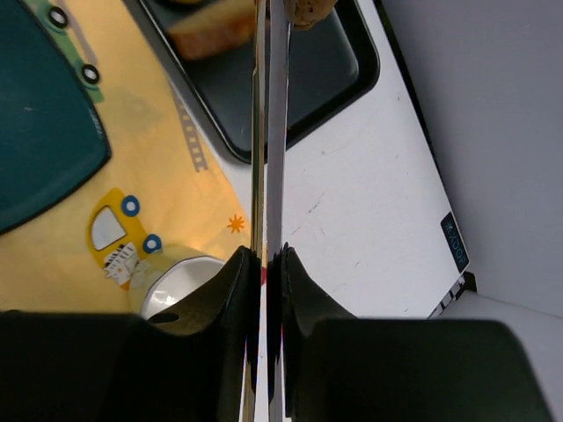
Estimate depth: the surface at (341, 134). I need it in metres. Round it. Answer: 0.44 metres
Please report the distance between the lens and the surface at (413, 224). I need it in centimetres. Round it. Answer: 52 centimetres
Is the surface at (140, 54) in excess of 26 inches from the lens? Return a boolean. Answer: False
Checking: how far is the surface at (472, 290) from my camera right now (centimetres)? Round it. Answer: 62 centimetres
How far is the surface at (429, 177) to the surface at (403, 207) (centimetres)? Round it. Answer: 7 centimetres
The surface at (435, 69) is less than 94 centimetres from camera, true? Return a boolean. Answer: True
